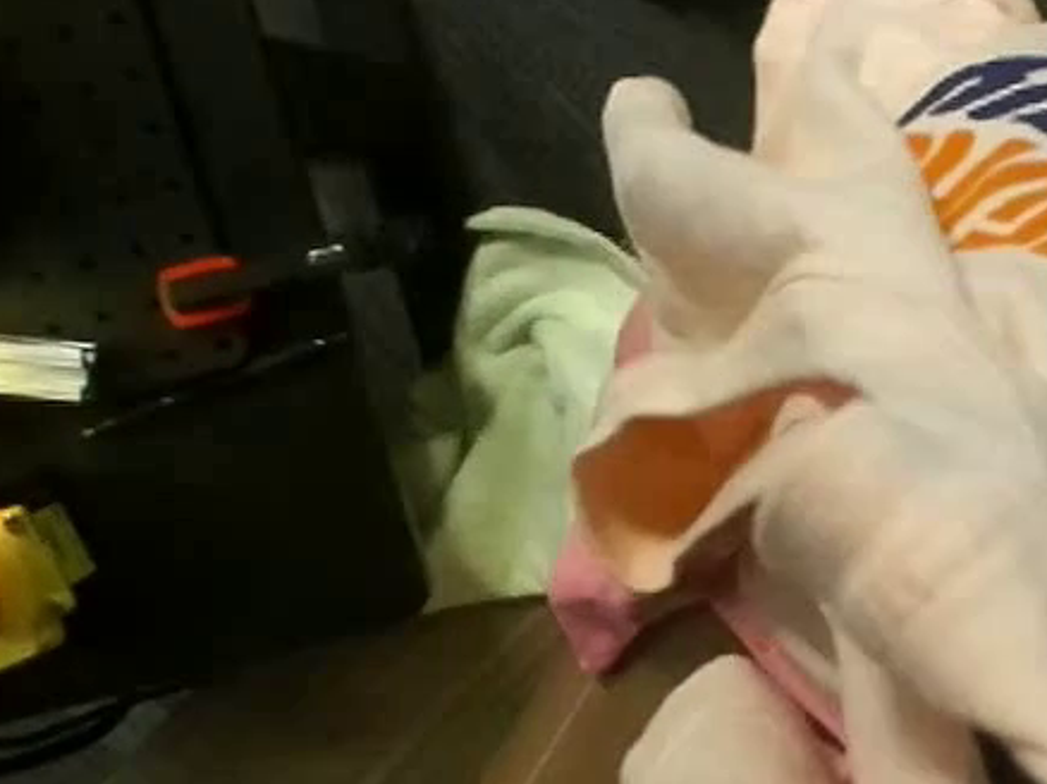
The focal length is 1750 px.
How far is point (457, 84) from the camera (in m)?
1.610
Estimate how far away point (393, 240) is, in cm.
89.3
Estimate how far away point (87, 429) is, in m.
0.853
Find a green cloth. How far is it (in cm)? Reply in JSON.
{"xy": [498, 407], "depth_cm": 94.6}
